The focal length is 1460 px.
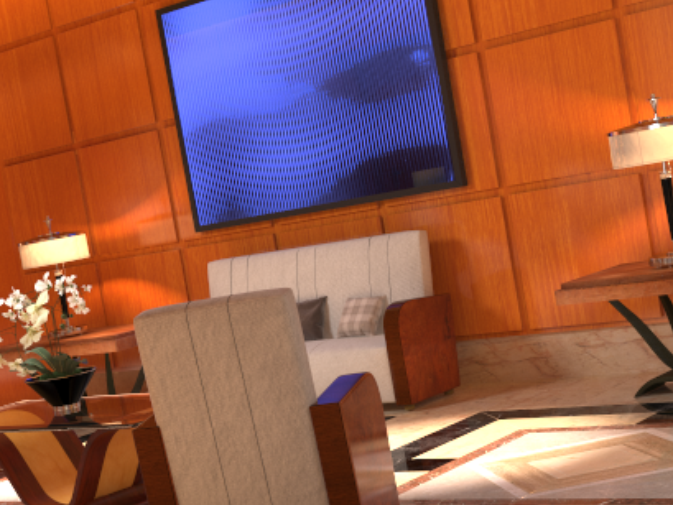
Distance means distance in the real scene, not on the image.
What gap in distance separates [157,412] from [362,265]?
147 inches

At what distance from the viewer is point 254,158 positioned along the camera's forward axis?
912cm

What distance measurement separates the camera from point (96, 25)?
32.1 ft

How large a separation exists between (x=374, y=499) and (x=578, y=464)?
1.28 m

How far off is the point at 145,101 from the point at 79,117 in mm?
628

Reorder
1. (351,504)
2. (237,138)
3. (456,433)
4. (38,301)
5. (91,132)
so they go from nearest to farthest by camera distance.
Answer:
(351,504) < (38,301) < (456,433) < (237,138) < (91,132)

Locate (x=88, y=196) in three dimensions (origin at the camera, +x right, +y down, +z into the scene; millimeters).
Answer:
(-1723, -393, 10057)

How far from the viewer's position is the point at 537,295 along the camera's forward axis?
8.21m

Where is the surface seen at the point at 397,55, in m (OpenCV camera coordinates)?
(0.33, -1.11, 8.44)

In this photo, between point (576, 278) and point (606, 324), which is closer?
point (576, 278)

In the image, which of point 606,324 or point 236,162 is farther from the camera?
point 236,162

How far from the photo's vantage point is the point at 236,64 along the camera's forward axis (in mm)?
9100

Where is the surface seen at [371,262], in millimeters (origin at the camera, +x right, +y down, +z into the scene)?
(191, 59, 8436)

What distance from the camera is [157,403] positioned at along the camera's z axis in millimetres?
4843

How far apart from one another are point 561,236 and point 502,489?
8.74 ft

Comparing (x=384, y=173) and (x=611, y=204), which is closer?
(x=611, y=204)

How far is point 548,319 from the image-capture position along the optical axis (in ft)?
26.9

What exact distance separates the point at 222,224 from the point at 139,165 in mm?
838

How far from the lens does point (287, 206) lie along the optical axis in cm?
902

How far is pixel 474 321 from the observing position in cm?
845

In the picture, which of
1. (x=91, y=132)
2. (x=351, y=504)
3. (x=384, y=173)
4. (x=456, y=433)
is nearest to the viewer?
(x=351, y=504)

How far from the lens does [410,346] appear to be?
311 inches

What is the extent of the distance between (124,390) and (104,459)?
412cm
